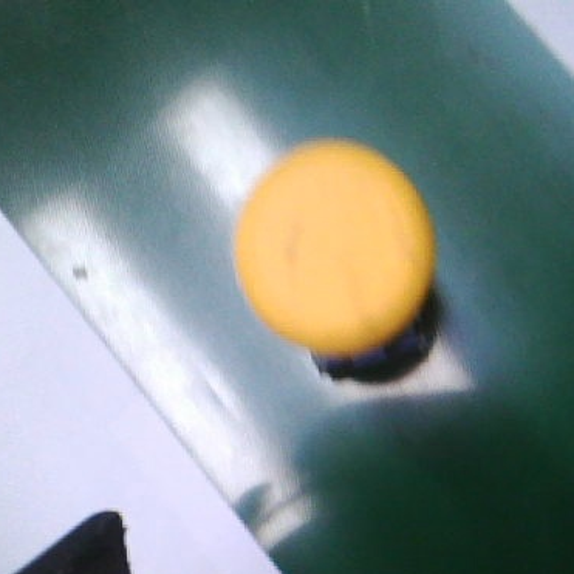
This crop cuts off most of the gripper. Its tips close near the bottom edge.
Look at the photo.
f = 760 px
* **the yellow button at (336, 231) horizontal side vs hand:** Left.
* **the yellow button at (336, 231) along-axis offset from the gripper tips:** 0.038 metres.
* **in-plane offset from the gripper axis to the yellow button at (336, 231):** Left 0.010 metres, up 0.043 metres.
